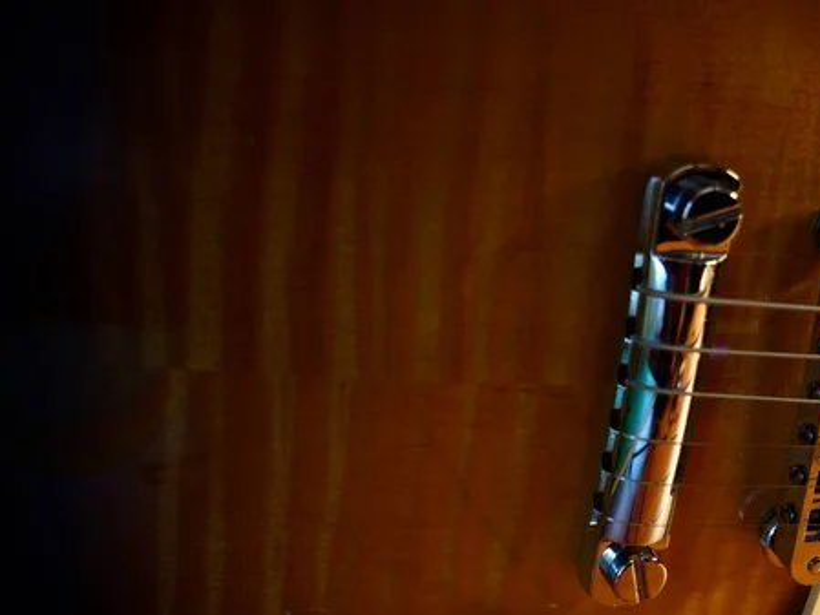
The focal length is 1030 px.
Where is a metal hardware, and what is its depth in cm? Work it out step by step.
Position in the image: (654, 416)
Edges: (614, 603), (698, 165)
Apparent size = sqrt((698 - 614)**2 + (603 - 165)**2) = 446 px
True size ~ 9.3 cm
Distance = focal length * true size / apparent size = 1030 * 9.3 / 446 = 21.5 cm
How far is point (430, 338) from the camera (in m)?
0.209
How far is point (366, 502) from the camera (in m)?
0.217
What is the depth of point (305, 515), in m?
0.215
